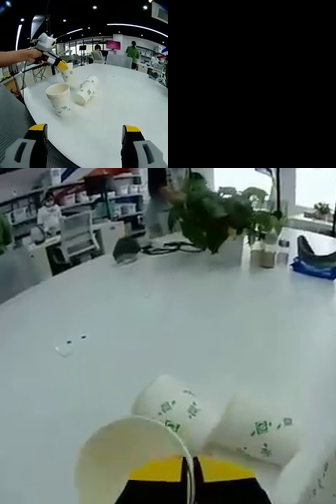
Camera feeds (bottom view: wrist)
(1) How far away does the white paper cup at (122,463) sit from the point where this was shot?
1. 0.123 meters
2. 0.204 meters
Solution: 1
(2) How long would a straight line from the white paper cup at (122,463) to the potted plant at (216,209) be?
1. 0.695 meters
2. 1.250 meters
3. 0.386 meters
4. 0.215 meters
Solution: 1
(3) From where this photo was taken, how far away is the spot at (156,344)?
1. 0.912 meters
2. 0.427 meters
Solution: 2
